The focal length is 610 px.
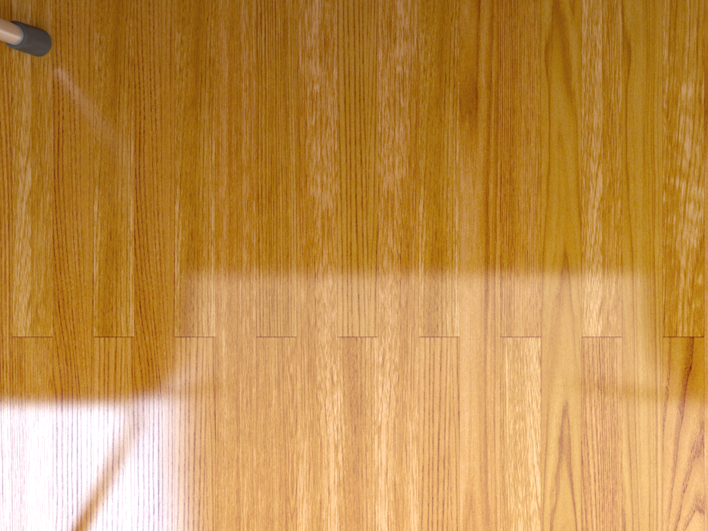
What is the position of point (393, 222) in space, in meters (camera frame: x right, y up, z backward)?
(0.03, 0.03, -0.39)

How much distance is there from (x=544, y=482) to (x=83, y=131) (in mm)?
371

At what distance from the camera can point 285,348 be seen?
393mm

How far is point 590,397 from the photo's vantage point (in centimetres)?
39

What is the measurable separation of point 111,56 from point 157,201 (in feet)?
0.32

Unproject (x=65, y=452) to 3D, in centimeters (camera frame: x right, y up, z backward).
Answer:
(-18, -12, -39)

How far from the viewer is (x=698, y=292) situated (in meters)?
0.39

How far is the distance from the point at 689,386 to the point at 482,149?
7.9 inches

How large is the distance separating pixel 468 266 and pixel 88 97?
27 centimetres

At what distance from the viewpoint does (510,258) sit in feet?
1.29

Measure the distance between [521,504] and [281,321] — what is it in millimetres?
193

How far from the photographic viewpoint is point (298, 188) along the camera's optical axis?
0.39 m

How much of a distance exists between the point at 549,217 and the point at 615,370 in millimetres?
107

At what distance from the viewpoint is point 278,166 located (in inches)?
15.5

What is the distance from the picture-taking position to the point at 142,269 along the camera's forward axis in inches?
15.4

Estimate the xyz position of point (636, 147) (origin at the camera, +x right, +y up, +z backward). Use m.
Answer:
(0.18, 0.08, -0.39)

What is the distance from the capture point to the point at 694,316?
0.39 m

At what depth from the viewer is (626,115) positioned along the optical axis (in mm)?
393
